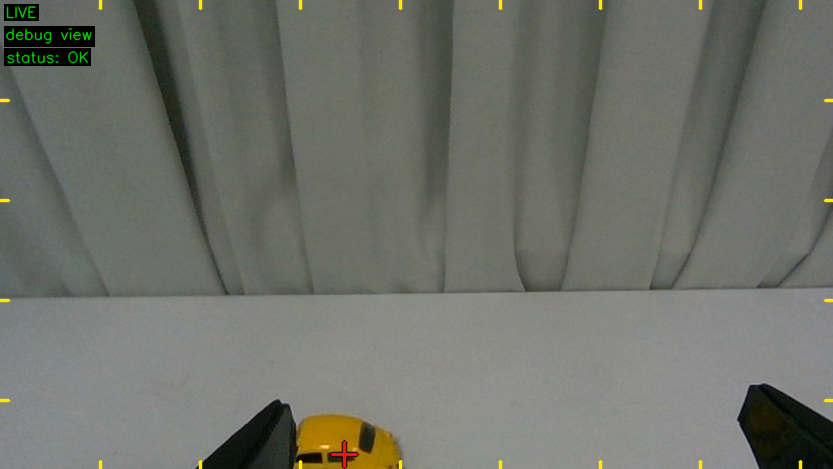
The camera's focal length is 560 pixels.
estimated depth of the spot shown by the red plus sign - 38.2 cm
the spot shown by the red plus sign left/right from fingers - left by 8.1 cm
